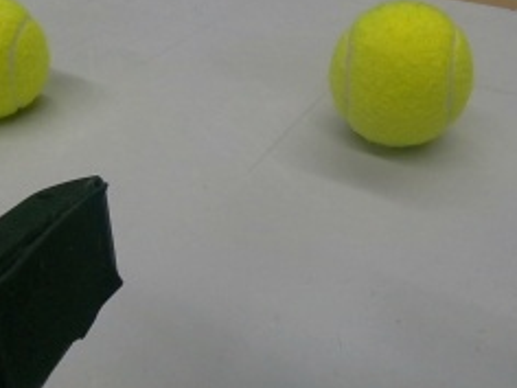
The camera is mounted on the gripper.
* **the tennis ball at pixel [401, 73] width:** 2.4 in
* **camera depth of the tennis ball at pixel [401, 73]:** 7.6 in
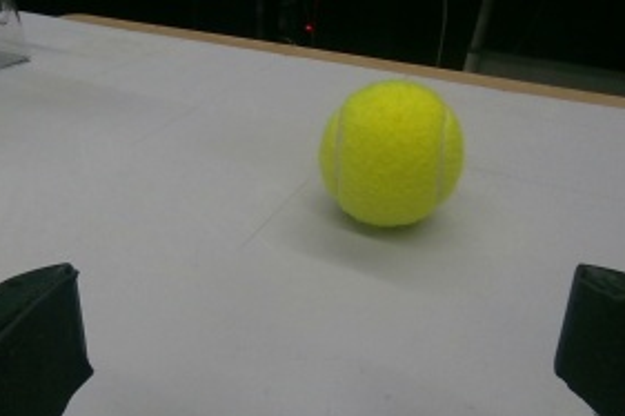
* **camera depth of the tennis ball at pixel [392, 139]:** 7.7 in
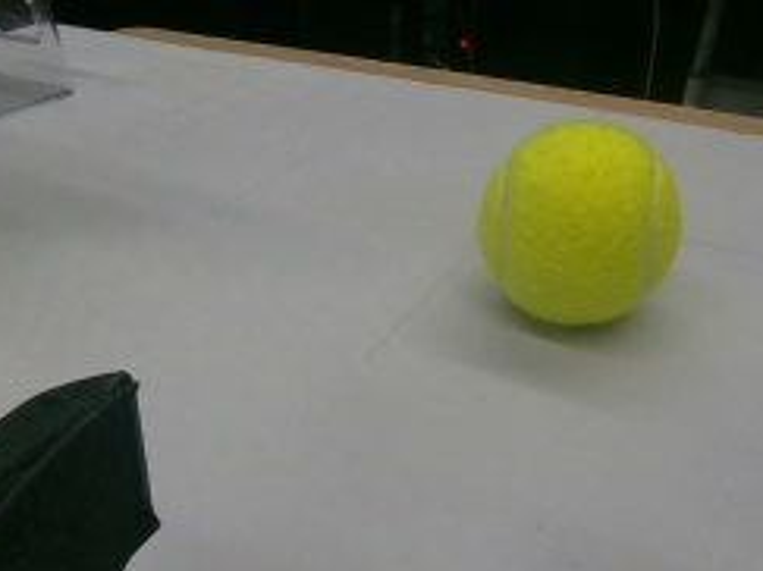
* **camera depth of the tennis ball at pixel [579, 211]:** 7.7 in
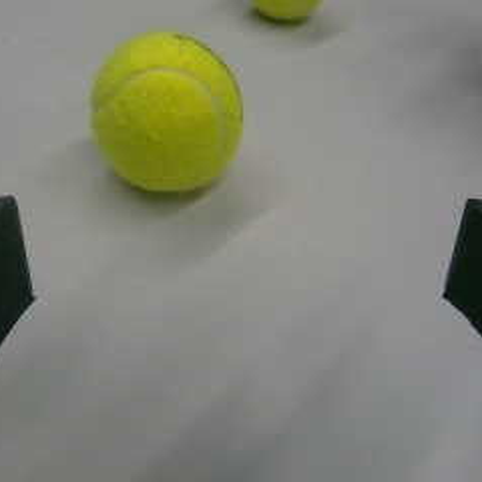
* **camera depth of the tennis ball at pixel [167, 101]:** 6.3 in
